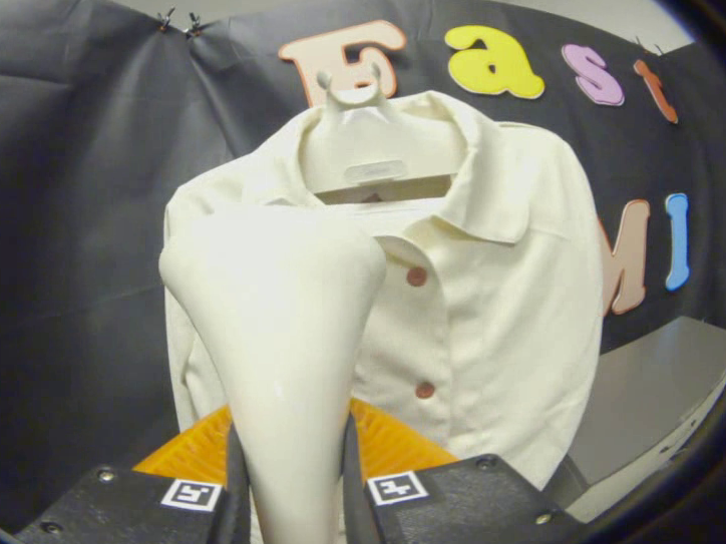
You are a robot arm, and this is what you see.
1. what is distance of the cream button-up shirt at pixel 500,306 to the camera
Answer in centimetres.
21.2 centimetres
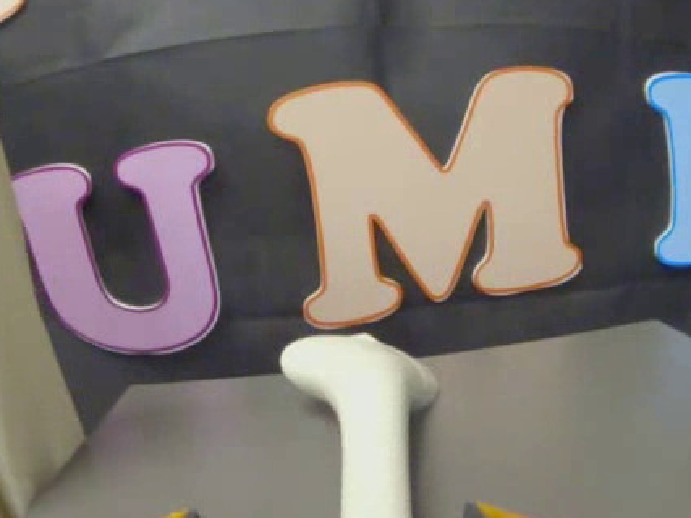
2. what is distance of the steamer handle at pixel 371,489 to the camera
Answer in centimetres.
25.1 centimetres
